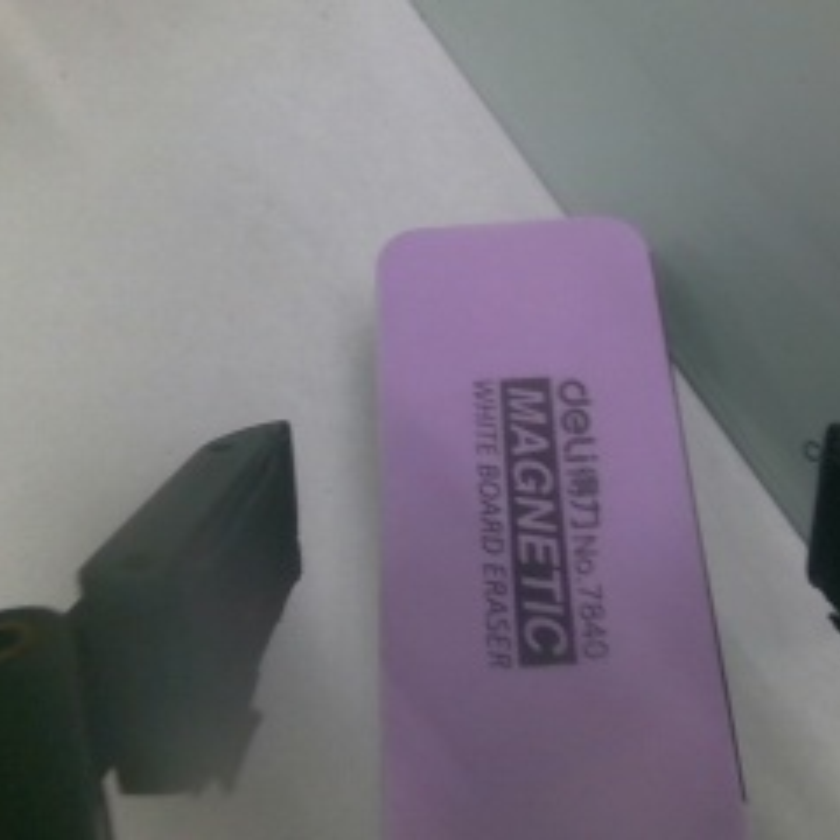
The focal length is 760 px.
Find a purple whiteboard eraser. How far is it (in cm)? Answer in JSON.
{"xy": [554, 701], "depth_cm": 10.9}
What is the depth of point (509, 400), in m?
0.127
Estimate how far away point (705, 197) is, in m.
0.143
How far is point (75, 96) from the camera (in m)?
0.191
